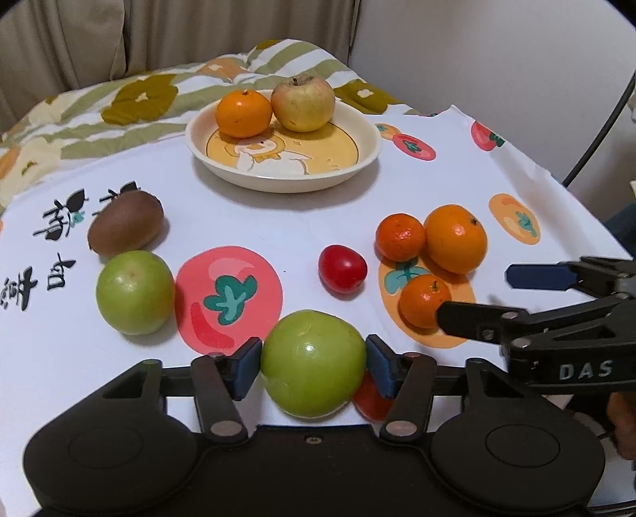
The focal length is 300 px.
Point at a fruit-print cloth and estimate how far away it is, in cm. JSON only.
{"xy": [84, 124], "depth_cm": 59.2}
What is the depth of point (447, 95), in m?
0.819
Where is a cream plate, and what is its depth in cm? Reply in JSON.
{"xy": [279, 160], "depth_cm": 27.6}
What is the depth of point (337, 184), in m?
0.254
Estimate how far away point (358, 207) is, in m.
0.259
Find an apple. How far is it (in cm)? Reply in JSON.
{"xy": [314, 356], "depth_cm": 12.3}
